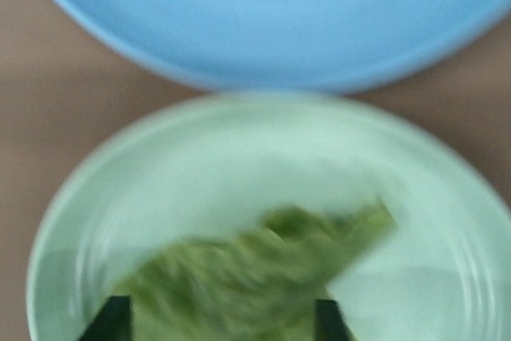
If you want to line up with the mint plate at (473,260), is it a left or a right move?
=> Right.
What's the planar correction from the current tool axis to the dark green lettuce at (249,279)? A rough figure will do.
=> 9 mm to the right, 11 mm up.
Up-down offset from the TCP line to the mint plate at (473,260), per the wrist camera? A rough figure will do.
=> 20 mm up.
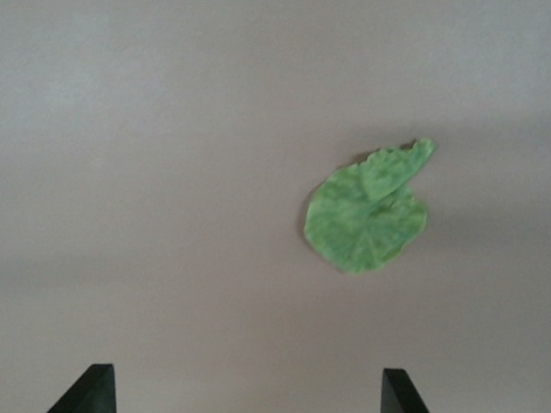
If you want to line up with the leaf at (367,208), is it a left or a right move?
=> Right.
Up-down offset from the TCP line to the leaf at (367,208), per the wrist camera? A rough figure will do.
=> 48 mm up.
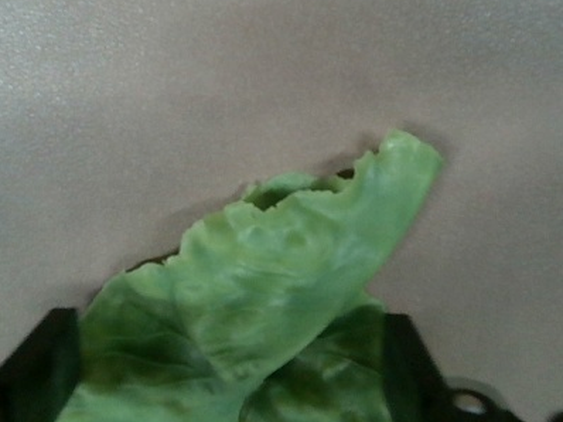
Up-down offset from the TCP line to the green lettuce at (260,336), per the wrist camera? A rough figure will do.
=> 16 mm up.
